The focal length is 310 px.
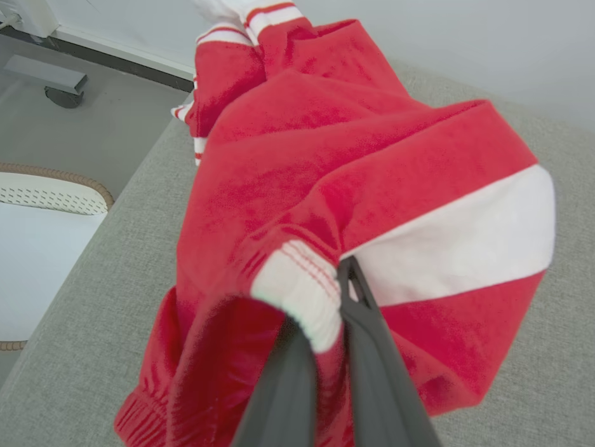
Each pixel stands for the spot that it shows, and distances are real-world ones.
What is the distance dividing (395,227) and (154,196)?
18.0 centimetres

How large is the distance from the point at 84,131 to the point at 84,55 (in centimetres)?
20.8

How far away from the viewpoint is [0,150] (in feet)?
2.068

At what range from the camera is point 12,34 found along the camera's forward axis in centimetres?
68.1

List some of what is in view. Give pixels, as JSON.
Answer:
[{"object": "white ribbed cuff", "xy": [300, 294]}]

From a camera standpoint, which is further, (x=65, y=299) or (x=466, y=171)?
(x=65, y=299)

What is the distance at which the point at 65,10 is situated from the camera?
640 mm

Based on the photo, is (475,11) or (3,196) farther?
(3,196)

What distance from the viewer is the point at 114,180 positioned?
2.006 ft

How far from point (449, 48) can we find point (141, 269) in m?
0.469

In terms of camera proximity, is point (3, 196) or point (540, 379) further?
point (3, 196)

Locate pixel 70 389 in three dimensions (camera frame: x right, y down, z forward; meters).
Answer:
(-0.119, 0.087, 0.171)

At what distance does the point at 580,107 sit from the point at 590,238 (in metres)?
0.350

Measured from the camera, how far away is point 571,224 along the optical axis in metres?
0.205

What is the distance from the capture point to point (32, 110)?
0.671m

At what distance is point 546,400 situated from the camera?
0.159m

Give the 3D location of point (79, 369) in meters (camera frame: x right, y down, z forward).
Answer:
(-0.117, 0.078, 0.175)

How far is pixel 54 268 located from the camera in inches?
18.40
